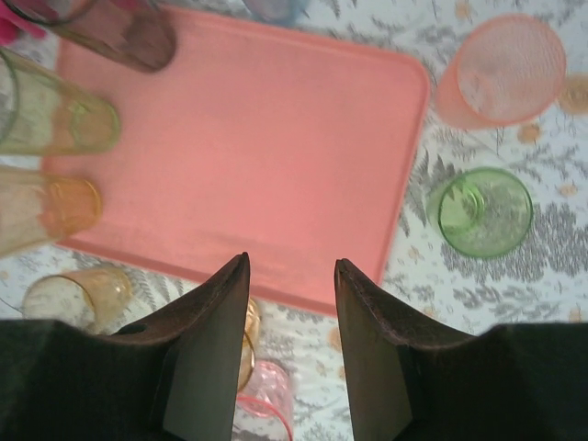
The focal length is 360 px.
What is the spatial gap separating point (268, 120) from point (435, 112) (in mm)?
167

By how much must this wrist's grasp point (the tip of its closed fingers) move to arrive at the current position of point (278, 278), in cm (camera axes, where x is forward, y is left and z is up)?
(23.5, 1.6, -4.4)

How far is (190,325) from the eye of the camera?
77 mm

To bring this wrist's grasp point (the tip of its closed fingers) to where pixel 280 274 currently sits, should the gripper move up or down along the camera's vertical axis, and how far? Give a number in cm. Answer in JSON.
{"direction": "down", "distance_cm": 3.9}

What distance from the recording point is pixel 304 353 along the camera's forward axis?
39.2cm

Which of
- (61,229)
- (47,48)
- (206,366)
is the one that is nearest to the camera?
(206,366)

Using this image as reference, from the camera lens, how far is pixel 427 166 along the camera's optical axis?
1.189 ft

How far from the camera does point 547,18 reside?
13.40 inches

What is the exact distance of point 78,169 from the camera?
0.393 metres

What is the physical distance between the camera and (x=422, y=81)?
0.350 metres

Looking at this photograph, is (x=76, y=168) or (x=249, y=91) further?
(x=76, y=168)

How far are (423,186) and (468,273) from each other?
0.100 metres

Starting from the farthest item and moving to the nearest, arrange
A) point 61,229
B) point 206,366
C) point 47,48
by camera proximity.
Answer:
point 47,48 → point 61,229 → point 206,366

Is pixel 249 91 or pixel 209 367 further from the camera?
pixel 249 91

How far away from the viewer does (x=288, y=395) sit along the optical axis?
1.282ft

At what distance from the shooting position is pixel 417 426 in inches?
2.25

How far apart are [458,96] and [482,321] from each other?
9.19 inches

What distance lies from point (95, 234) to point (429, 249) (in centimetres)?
36.1

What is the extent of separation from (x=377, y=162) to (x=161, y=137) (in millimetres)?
227

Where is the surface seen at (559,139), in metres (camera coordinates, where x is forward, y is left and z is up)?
(0.349, -0.257, 0.078)

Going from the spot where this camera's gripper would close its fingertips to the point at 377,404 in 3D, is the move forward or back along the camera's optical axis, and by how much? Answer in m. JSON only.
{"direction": "back", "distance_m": 0.076}

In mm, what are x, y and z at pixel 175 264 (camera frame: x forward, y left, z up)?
(392, 131, -49)

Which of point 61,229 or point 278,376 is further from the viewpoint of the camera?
point 278,376

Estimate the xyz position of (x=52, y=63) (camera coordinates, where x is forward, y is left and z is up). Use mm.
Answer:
(388, 264, 168)

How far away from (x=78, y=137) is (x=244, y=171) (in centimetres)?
15.5

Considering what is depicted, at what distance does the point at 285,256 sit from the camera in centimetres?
38.1

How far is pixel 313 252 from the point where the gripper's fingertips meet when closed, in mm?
230
